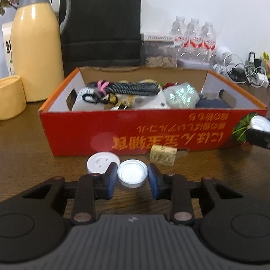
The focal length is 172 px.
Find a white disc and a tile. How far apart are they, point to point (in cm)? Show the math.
White disc: pixel (102, 162), depth ≈ 20.2 cm
Tile: pixel (163, 156), depth ≈ 20.8 cm
Difference across the image ≈ 7.4 cm
Depth difference = 20.8 − 20.2 = 0.6 cm
Distance = √(difference across the image² + depth difference²) = √(7.4² + 0.6²) = 7.4 cm
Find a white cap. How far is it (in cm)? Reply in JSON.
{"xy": [132, 173], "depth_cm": 14.8}
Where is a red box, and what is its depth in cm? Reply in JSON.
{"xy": [88, 132], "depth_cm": 19.9}
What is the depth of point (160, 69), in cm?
39.2
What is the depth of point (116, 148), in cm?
21.7
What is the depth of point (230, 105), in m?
0.310
